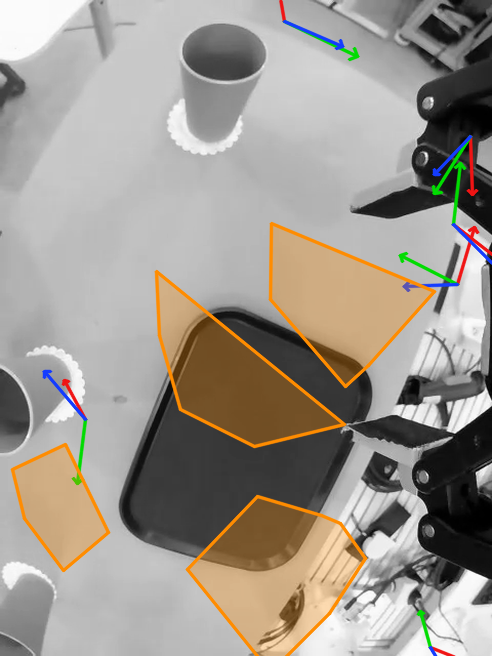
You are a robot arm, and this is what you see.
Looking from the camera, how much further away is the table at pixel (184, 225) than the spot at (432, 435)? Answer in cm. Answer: 33.0 centimeters
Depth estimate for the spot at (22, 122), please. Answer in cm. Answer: 112.9 centimeters
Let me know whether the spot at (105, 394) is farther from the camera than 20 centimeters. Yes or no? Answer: Yes
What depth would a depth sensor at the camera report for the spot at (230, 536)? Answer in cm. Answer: 46.5 centimeters
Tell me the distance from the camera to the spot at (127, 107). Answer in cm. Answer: 41.9 centimeters
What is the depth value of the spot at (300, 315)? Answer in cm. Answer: 47.3 centimeters
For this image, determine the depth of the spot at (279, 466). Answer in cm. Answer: 47.5 centimeters
